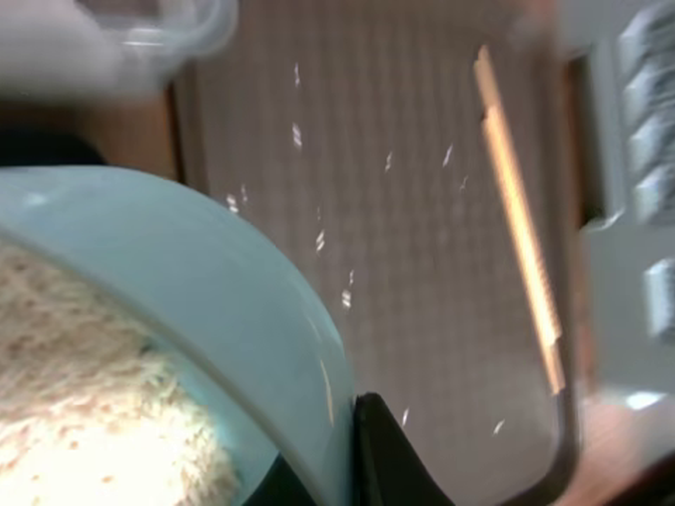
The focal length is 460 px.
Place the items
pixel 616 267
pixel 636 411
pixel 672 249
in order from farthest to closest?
pixel 636 411
pixel 616 267
pixel 672 249

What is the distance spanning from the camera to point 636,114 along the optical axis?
1.159 feet

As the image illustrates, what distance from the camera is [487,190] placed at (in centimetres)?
35.3

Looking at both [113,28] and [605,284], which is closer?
[113,28]

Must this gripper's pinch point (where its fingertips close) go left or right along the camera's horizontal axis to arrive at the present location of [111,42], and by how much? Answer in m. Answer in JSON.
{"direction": "left", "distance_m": 0.114}

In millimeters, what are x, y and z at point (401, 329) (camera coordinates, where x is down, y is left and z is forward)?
(53, -44, 316)

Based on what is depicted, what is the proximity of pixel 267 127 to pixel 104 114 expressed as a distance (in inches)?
3.40

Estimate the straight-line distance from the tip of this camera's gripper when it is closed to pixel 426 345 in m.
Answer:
0.24

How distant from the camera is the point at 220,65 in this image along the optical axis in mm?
260

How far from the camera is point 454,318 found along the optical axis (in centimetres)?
33.8

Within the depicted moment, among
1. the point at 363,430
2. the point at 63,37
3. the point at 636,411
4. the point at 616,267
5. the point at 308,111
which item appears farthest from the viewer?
the point at 636,411

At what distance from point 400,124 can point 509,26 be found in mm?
143

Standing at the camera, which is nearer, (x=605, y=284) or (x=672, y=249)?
(x=672, y=249)

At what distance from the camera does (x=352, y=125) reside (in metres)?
0.30

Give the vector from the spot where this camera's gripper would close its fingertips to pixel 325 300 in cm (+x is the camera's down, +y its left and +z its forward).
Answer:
(-0.4, 0.8, 19.5)

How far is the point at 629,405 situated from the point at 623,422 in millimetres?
51

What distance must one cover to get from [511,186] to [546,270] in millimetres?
80

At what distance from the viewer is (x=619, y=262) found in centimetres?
38.2

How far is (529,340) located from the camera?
0.37 meters

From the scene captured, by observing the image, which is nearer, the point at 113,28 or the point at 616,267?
the point at 113,28

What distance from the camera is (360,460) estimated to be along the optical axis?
72 millimetres

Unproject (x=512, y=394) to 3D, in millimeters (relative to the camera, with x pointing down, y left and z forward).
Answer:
(114, -142, 365)

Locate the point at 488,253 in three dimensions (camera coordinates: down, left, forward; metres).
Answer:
(0.001, -0.118, 0.354)

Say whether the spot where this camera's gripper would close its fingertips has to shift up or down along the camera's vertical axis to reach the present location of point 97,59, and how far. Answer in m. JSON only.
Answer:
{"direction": "up", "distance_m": 0.128}

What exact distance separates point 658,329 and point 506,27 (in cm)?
27.5

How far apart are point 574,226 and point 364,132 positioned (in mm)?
226

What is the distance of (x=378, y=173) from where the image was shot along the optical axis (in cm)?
30.8
